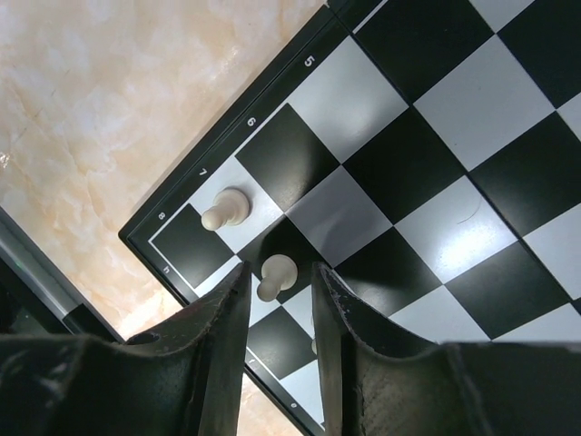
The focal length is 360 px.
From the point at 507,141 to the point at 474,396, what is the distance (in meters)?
0.115

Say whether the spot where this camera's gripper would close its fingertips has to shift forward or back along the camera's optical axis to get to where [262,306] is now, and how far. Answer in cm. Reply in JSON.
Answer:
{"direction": "forward", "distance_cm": 2.0}

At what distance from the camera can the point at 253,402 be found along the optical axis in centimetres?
21.3

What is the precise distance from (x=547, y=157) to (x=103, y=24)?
0.628ft

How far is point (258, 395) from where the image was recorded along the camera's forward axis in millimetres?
210

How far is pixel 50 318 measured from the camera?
0.751 feet

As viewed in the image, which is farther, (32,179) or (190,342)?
(32,179)

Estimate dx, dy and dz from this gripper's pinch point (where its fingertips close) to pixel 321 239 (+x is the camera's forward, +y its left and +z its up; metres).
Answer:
(0.001, -0.017, 0.012)

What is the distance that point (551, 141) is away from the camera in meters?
0.117

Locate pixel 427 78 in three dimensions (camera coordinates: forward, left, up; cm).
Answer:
(12.1, -4.7, 4.9)

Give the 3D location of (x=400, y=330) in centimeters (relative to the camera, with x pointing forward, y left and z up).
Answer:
(8.1, -2.5, -2.5)

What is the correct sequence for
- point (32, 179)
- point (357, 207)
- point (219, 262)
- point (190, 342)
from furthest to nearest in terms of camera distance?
point (32, 179) > point (219, 262) > point (357, 207) > point (190, 342)

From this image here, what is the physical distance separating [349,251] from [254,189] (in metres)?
0.047

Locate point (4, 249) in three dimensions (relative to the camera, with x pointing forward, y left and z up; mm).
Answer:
(222, 180, -18)

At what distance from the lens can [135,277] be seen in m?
0.206

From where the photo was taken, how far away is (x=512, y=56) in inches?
4.44

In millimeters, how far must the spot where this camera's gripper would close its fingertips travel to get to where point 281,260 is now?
7

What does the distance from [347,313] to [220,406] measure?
37mm

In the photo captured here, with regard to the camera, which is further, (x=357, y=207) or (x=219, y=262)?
(x=219, y=262)

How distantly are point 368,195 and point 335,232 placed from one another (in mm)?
21

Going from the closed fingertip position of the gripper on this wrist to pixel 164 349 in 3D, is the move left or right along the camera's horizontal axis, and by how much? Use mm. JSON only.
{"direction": "left", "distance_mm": 19}

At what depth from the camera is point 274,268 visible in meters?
0.154

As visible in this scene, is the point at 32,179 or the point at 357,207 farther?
the point at 32,179

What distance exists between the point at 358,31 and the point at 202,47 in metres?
0.070

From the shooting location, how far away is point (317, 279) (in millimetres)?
123

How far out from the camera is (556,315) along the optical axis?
0.135 meters

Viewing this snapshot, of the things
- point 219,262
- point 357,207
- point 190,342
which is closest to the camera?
point 190,342
